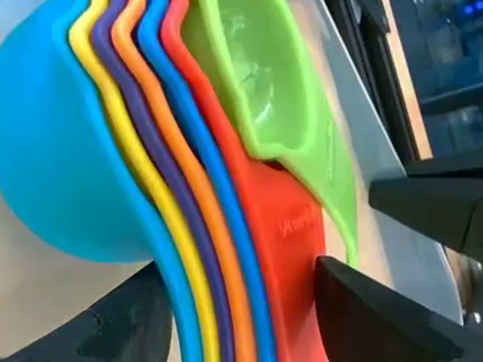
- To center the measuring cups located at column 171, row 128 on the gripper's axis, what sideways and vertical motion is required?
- 1.6 centimetres to the left, then 4.0 centimetres up
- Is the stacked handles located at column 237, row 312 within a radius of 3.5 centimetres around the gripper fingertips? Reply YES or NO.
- YES
